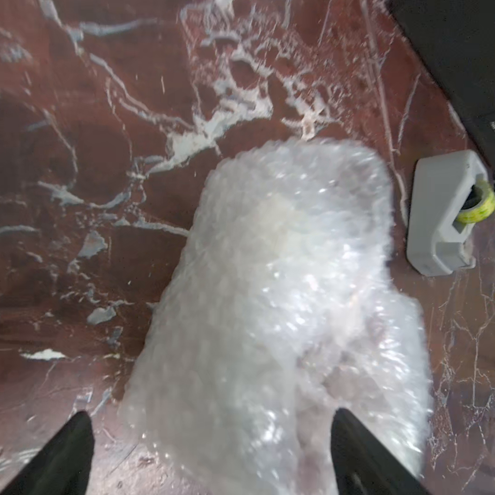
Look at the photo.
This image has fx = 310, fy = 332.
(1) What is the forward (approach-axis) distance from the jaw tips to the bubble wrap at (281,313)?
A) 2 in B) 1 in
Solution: B)
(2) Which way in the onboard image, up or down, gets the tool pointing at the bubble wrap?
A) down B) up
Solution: B)
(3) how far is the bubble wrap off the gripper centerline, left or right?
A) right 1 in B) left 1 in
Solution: A)
